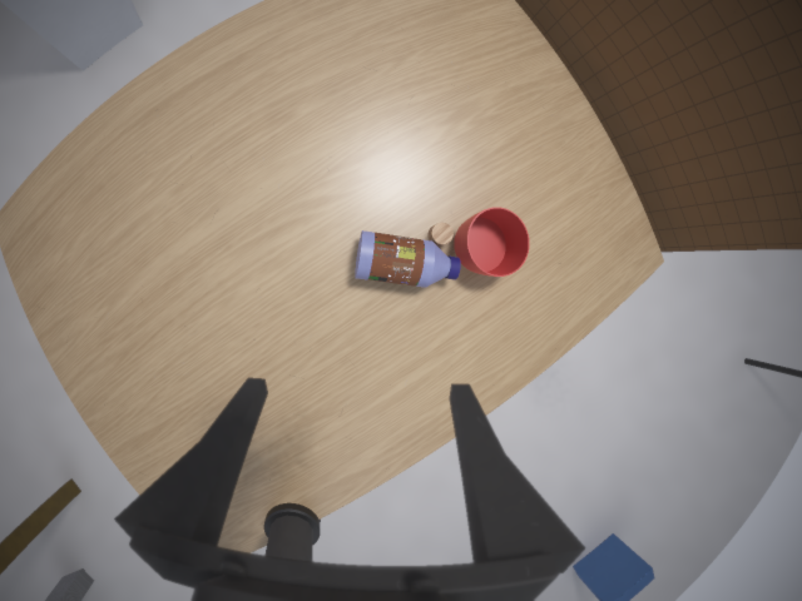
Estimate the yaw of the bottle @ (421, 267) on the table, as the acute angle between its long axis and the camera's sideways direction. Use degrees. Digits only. 8
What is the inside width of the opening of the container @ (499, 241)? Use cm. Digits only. 9
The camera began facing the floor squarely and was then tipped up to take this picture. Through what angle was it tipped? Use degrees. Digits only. 12
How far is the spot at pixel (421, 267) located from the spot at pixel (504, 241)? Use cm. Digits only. 16
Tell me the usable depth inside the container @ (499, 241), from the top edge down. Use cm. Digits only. 6
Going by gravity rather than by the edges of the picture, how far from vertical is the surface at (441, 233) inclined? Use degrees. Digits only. 89
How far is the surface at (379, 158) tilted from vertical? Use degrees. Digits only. 90
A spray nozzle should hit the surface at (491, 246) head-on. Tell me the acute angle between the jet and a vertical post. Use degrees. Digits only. 0
